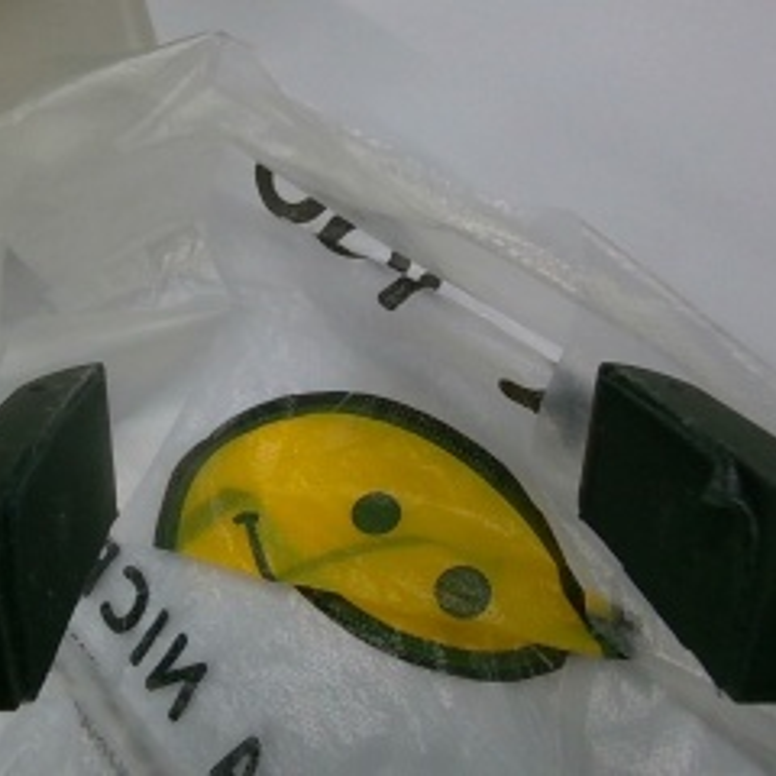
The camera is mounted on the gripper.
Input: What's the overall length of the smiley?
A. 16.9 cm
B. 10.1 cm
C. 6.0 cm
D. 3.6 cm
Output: B. 10.1 cm
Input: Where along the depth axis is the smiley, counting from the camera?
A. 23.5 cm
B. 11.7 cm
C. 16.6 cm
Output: C. 16.6 cm
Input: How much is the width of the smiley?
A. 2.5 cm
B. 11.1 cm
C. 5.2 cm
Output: C. 5.2 cm
